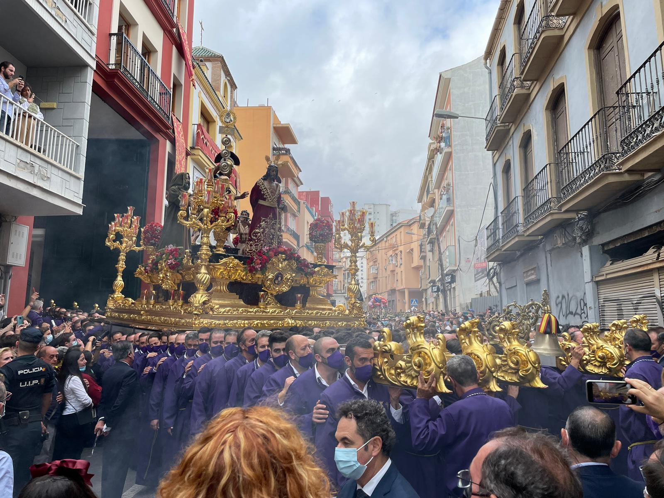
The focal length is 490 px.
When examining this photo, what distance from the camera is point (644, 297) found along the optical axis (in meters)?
8.09

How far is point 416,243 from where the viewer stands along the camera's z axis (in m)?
54.1

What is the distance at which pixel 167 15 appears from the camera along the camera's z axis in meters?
15.9

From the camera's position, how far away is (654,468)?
1.67 meters

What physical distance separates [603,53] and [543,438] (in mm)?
9948

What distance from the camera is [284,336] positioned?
495 cm

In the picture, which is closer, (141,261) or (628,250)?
(628,250)

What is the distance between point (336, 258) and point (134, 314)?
4369 cm

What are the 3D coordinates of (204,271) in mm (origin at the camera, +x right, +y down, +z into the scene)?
(-2213, 394, 8461)

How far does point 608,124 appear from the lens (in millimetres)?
8914

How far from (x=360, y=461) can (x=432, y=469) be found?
906 mm

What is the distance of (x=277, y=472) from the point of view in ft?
4.40

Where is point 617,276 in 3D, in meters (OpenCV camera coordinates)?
(5.17, 0.49, 8.80)

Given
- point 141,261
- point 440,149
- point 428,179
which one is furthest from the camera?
point 428,179

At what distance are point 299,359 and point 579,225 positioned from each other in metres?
7.77

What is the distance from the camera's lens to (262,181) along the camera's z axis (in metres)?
10.5

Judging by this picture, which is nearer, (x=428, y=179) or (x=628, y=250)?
(x=628, y=250)

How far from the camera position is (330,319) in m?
9.99

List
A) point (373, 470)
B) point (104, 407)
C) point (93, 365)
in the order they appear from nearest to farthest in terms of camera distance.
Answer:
1. point (373, 470)
2. point (104, 407)
3. point (93, 365)

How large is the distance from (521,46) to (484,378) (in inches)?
520

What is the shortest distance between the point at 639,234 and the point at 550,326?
5564mm

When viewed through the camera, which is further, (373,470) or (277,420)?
(373,470)

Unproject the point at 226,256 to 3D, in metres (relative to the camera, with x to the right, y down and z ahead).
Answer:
(-2.09, 0.14, 9.68)
